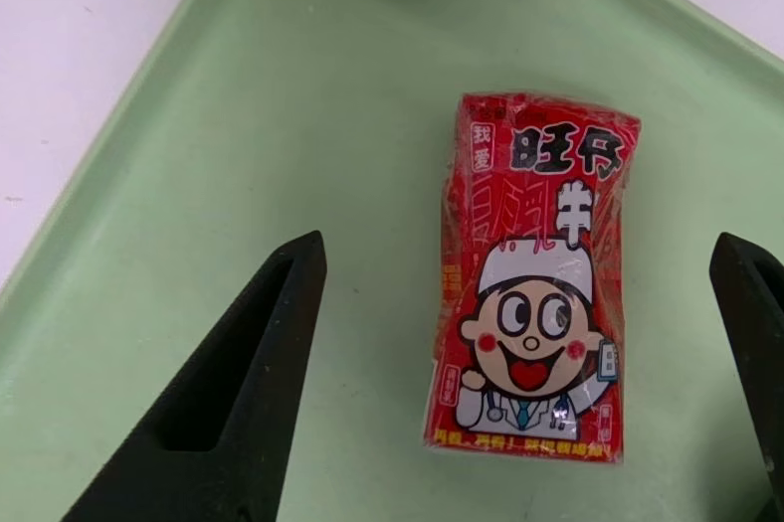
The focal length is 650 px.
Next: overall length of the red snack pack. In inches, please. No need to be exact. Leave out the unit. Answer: 3
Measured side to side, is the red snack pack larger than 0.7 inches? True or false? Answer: True
